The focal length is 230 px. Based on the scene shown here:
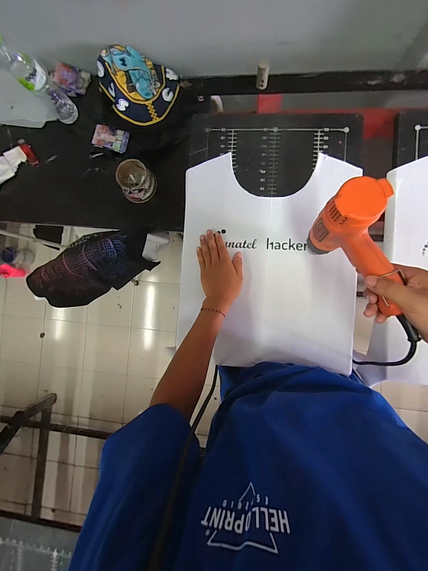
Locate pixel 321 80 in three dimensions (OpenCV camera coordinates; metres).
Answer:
(0.247, -0.473, 0.524)

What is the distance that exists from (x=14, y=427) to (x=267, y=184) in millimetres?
1890

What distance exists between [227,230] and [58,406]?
194.2cm

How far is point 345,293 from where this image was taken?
504 millimetres

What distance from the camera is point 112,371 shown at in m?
1.630

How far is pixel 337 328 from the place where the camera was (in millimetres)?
509

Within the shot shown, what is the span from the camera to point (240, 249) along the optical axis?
0.536m

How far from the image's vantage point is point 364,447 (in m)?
0.271

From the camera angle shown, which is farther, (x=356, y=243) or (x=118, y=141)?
(x=118, y=141)

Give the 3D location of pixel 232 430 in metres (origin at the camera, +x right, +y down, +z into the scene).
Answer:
(0.025, 0.197, 0.308)

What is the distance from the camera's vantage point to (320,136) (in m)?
0.529

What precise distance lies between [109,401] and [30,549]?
1019 mm

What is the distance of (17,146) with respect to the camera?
2.302 feet

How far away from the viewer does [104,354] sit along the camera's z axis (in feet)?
5.392

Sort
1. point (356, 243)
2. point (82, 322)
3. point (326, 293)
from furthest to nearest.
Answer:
point (82, 322)
point (326, 293)
point (356, 243)

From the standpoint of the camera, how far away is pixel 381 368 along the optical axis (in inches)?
20.16

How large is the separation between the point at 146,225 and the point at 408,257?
0.651 meters

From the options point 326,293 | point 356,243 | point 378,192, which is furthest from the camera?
point 326,293

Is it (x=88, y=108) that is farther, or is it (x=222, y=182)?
(x=88, y=108)

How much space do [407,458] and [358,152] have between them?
22.86 inches

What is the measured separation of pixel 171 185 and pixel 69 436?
79.30 inches

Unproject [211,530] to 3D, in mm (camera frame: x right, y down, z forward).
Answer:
(-2, 200, 185)

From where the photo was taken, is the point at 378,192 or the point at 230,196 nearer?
the point at 378,192
